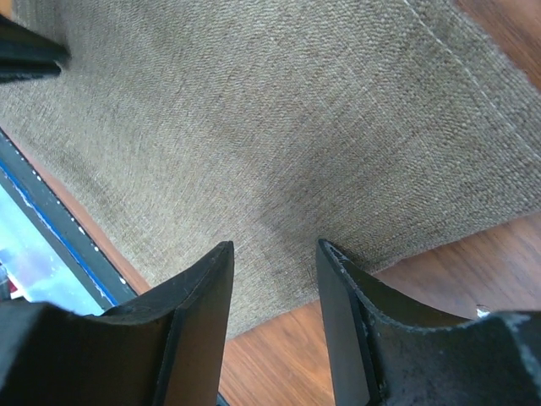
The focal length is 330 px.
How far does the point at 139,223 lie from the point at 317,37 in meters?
0.173

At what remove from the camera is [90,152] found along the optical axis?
0.224m

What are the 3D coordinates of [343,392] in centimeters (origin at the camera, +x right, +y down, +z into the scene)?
(1.9, 5.4, 9.6)

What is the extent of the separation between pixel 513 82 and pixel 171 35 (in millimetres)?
128

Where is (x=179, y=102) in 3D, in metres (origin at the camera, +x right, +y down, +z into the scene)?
(-0.047, -0.050, 0.158)

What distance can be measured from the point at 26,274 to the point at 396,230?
70.1 centimetres

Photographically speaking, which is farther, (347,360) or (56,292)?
(56,292)

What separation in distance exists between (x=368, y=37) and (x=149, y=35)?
0.103 metres

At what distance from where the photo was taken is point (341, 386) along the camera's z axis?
9.9cm

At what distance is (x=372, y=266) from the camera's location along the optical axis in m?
0.134

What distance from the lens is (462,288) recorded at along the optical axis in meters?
0.122

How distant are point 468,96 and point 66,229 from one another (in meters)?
0.393

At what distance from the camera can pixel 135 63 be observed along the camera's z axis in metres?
0.163

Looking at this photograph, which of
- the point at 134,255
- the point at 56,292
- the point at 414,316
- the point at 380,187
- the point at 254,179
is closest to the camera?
the point at 414,316

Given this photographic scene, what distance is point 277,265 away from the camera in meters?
0.169

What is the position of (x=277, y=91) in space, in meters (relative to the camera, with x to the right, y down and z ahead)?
(0.000, -0.044, 0.125)

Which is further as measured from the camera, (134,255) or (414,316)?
(134,255)

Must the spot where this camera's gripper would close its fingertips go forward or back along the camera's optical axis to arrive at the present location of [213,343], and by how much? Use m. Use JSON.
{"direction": "back", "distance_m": 0.043}

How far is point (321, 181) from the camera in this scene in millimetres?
131

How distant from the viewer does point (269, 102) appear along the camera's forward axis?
0.129 m

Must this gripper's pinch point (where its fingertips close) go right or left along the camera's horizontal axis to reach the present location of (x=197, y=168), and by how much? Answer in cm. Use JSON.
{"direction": "left", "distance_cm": 4.0}

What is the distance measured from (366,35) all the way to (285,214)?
79 mm

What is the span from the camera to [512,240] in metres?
0.104

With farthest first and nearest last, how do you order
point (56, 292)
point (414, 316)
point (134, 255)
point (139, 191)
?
point (56, 292) → point (134, 255) → point (139, 191) → point (414, 316)

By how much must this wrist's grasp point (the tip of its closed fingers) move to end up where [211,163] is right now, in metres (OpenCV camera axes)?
(-0.031, -0.040, 0.014)

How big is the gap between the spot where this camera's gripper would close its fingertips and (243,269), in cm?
4.2

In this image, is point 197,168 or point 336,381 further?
point 197,168
